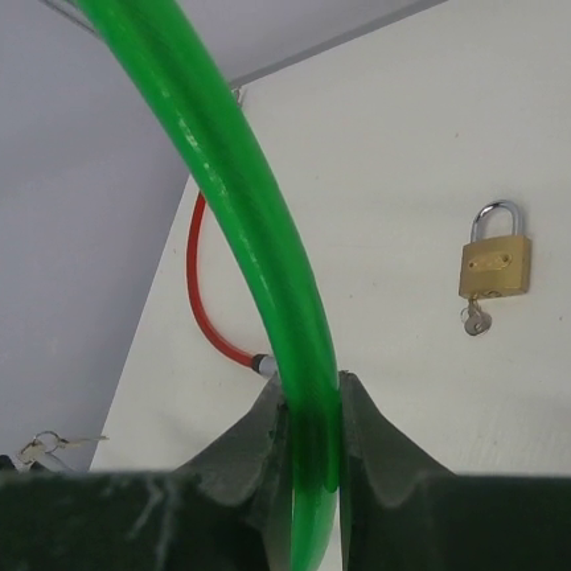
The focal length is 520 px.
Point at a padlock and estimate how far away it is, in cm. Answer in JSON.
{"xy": [496, 263], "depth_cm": 35.3}
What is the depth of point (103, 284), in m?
0.850
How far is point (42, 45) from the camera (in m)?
0.747
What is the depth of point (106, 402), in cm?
87.6
